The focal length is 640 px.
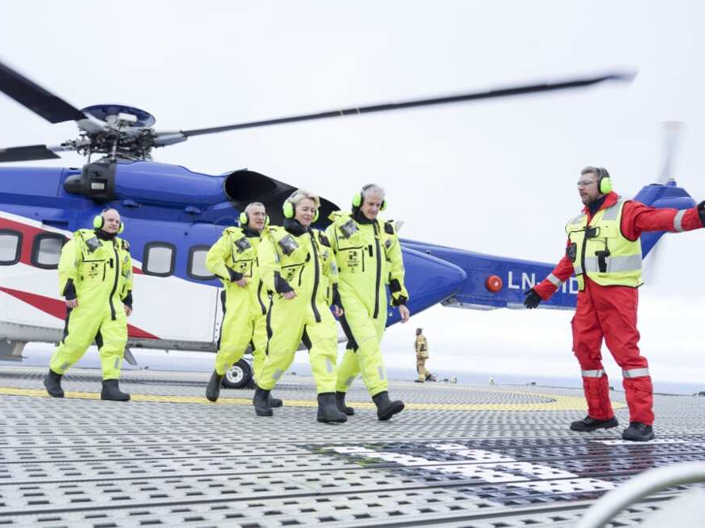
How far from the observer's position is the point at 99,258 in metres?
5.72

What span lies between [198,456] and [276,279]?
208 centimetres

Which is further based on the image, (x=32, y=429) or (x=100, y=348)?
(x=100, y=348)

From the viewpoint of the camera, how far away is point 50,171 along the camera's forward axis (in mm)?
8510

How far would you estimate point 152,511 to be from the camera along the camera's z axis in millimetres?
1838

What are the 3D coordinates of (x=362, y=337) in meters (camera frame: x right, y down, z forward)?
(0.07, 0.53, 4.66)

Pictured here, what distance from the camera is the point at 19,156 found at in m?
7.09

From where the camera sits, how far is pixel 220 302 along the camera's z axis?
840cm

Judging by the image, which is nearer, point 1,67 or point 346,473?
point 346,473

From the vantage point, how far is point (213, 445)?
120 inches

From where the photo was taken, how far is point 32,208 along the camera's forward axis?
8.37 metres

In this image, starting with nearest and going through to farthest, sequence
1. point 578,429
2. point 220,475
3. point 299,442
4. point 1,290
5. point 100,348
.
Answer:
point 220,475
point 299,442
point 578,429
point 100,348
point 1,290

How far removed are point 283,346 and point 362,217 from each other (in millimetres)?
1168

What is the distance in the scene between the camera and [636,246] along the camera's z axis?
4.50 metres

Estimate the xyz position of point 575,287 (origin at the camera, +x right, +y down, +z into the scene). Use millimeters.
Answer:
(3537, 379, 10232)

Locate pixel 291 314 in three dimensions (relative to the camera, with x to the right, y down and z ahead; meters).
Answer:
(-0.46, 0.37, 4.74)

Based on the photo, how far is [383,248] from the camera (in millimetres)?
4983

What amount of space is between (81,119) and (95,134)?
1.13 meters

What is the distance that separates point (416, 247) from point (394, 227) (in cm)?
454

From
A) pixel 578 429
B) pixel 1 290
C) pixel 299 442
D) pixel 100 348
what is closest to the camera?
pixel 299 442

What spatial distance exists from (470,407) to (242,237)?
2826 millimetres

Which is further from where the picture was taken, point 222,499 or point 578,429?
point 578,429

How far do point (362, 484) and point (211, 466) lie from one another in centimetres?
63
